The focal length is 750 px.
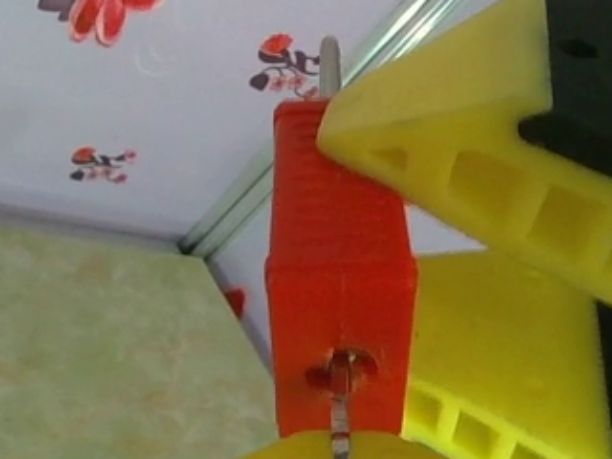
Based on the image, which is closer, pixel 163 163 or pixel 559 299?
pixel 559 299

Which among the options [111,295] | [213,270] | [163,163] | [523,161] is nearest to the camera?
[523,161]

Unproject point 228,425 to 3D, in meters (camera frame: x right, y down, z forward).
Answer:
(-0.063, 0.161, 0.630)

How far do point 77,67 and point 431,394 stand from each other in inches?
19.97

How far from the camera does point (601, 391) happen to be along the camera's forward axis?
0.133 meters

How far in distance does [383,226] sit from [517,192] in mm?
19

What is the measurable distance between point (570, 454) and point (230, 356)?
0.598 metres

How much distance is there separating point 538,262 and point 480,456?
0.158ft

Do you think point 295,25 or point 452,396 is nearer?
point 452,396

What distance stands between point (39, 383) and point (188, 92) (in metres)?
0.277

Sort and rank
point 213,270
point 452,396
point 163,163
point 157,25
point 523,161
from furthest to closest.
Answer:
point 213,270 > point 163,163 > point 157,25 > point 452,396 > point 523,161

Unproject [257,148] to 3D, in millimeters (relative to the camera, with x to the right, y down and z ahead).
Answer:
(-50, -84, 775)

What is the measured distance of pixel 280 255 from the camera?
100 millimetres

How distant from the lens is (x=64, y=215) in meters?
0.684

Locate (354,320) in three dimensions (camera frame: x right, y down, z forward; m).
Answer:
(0.007, 0.012, 0.103)

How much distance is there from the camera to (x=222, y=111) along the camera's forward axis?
2.315 ft

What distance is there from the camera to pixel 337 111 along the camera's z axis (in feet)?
0.385

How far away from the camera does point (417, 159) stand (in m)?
0.106

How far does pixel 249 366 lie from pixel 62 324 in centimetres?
20.3

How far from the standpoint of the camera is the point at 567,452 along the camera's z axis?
0.406 ft

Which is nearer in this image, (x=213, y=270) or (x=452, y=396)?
(x=452, y=396)

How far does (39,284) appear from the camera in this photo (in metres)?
0.587

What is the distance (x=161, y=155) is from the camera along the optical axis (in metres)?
0.706
